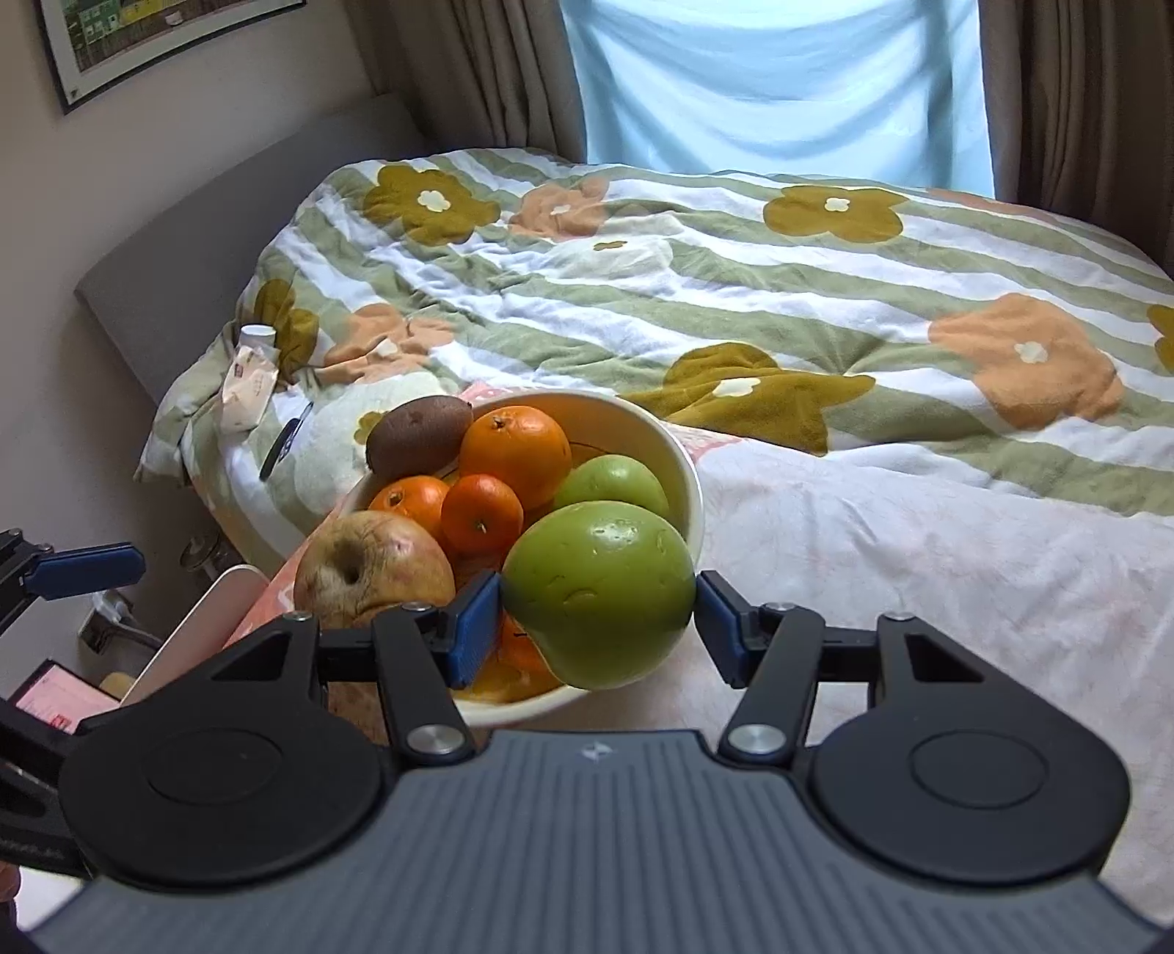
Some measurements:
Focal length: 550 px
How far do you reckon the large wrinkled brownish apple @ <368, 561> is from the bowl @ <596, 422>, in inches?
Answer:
About 6 in, straight-line.
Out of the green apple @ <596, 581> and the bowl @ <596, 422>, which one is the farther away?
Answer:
The farther one is the bowl.
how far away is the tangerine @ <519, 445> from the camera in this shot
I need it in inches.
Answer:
About 11 in from the camera.
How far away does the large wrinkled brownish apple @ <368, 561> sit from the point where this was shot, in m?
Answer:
That's 0.20 m.
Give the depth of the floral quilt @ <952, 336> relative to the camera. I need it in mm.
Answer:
It's 590 mm away.
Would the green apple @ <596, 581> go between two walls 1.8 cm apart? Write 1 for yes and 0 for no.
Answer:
0
